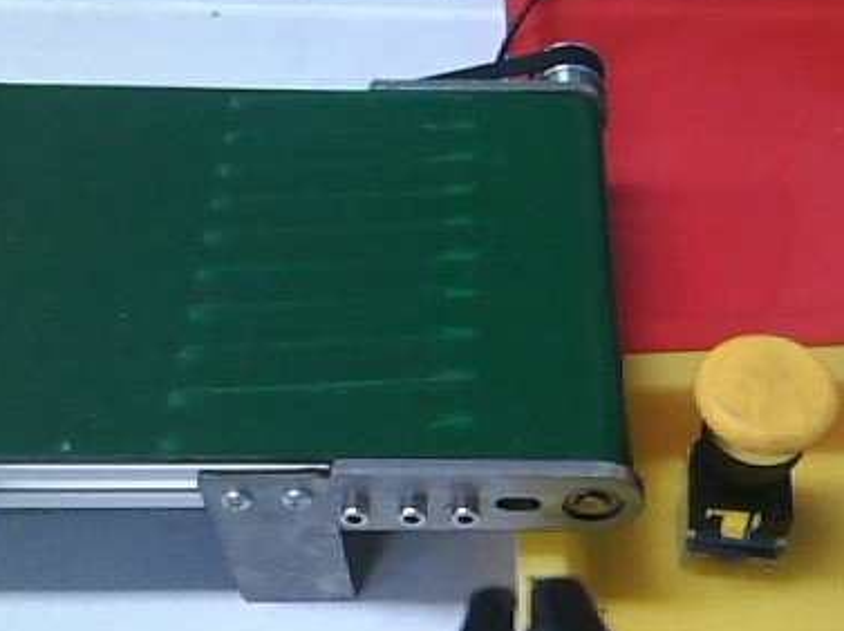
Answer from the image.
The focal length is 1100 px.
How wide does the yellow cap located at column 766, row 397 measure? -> 3.6 cm
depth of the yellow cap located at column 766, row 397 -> 28.6 cm
